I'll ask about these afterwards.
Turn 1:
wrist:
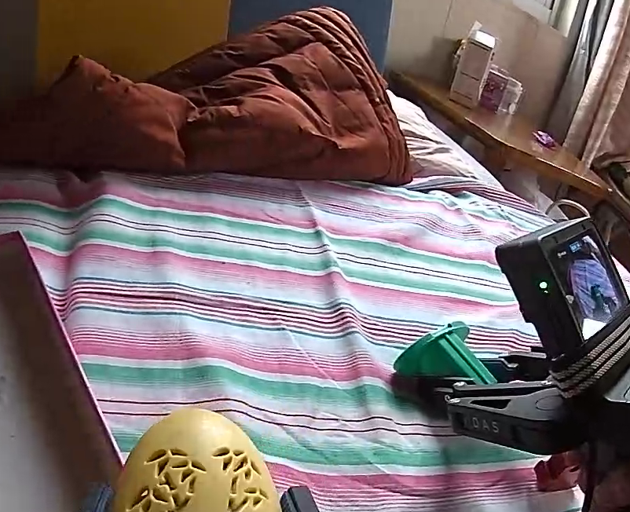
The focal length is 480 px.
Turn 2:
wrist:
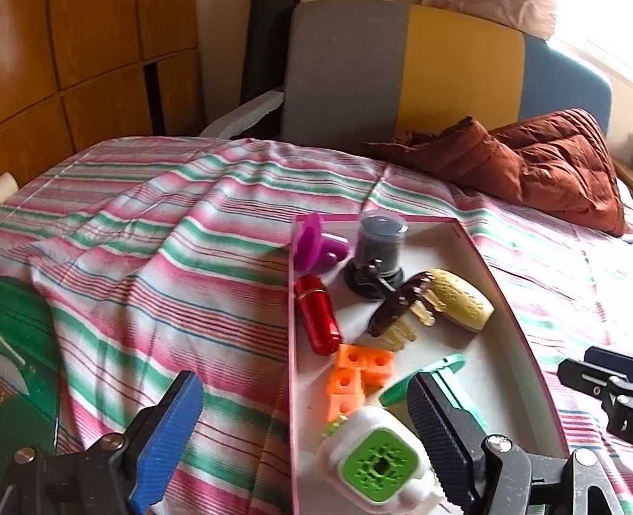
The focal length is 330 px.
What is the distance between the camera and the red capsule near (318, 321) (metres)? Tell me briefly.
0.256 metres or so.
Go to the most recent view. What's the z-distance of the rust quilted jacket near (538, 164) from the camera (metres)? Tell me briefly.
Depth: 0.470 metres.
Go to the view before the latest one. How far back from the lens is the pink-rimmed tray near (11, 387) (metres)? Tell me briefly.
Approximately 0.213 metres.
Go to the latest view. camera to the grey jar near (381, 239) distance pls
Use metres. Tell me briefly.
0.276 metres or so.
